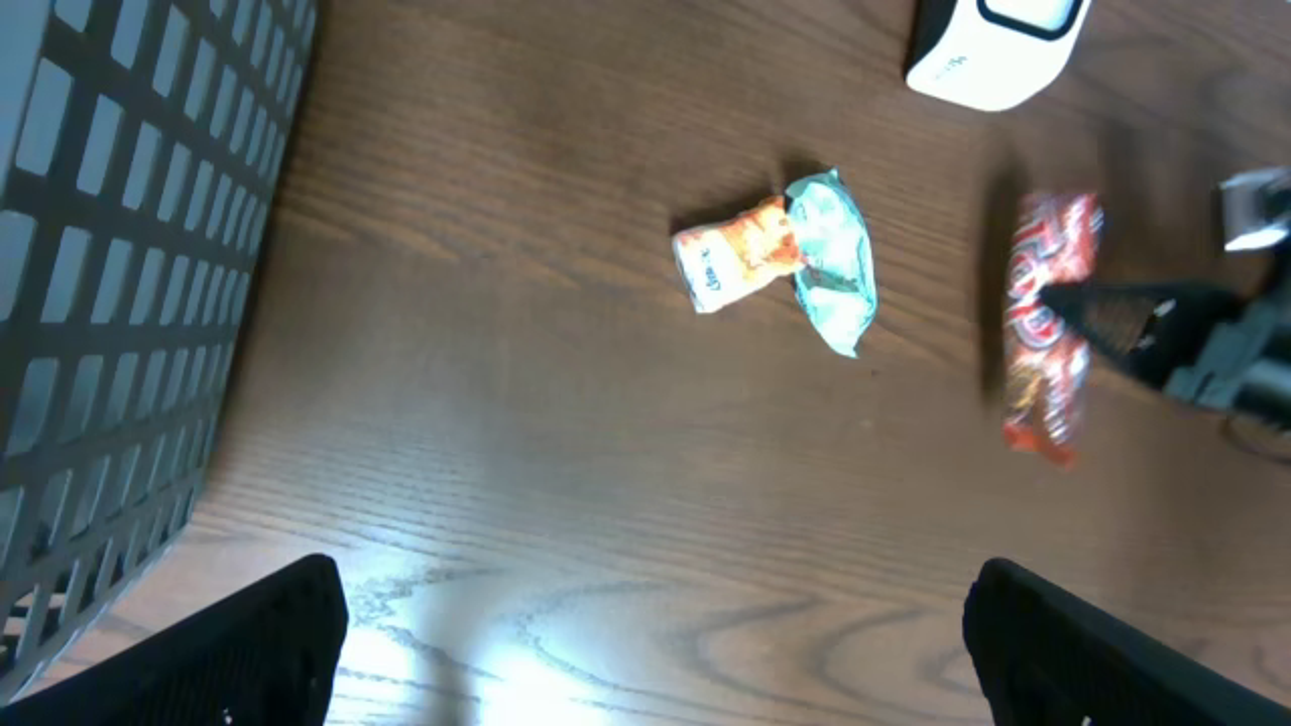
Q1. Tell me the x, y and z of the dark grid as seen from the camera, in cm, with x right, y up, z backward.
A1. (-18.4, -3.4, -21.8)

Q2. in camera coordinates (x right, y up, z backward), what is the position of the red snack bar? use cm.
A2. (26.6, 8.1, -42.7)

Q3. Tell me the x, y and z of the teal packet as seen from the camera, in cm, with x right, y up, z backward.
A3. (11.7, 5.0, -41.4)

